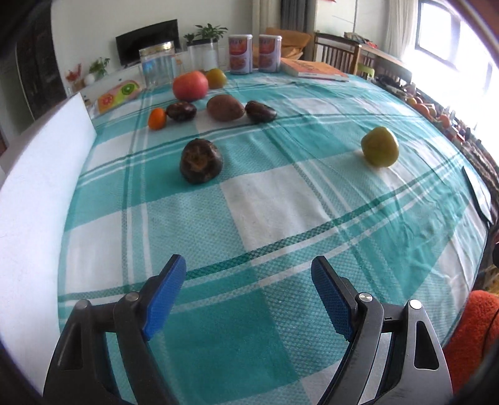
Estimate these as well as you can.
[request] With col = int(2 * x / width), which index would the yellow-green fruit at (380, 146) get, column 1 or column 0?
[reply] column 1
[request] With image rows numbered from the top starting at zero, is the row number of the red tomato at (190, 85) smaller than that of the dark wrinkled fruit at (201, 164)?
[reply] yes
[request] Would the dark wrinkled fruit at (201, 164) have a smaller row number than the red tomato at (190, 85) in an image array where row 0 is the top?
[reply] no
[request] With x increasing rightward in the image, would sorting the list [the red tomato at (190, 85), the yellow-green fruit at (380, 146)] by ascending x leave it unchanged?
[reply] yes
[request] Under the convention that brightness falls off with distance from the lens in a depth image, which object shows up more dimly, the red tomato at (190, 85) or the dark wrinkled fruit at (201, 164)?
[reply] the red tomato
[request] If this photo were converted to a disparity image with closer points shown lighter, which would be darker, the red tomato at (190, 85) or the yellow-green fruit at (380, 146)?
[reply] the red tomato
